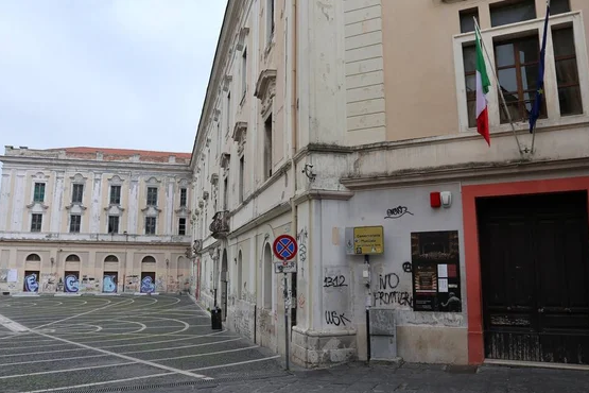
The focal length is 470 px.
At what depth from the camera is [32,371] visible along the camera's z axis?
10671mm

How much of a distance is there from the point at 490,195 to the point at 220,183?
18.1 metres

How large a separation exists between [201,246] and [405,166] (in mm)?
29232

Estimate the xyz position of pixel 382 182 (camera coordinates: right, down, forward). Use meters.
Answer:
(1.89, -0.31, 10.12)

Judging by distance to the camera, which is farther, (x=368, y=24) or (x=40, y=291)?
(x=40, y=291)

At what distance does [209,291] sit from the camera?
95.9 feet

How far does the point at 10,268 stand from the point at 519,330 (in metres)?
53.1

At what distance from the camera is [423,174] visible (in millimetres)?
9761

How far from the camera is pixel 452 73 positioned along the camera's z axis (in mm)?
10062

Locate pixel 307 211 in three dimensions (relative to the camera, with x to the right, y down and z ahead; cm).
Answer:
(28, 33, 1031)

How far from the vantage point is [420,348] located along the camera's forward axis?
9.44 meters

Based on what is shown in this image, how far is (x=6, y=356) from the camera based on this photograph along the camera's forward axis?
1288 centimetres

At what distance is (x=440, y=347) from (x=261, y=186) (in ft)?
24.6

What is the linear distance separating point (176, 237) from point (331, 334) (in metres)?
47.6

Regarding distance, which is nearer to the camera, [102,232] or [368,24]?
[368,24]

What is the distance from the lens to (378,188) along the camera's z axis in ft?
33.6

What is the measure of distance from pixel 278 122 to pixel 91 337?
10.3 metres

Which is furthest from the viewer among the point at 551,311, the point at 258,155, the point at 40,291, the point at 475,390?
the point at 40,291

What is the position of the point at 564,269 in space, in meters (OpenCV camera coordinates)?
(5.13, 1.38, 8.95)

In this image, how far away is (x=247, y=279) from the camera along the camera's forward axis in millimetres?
16540

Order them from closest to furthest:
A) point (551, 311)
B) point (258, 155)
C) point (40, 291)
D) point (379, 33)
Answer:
point (551, 311), point (379, 33), point (258, 155), point (40, 291)

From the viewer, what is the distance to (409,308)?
31.7ft
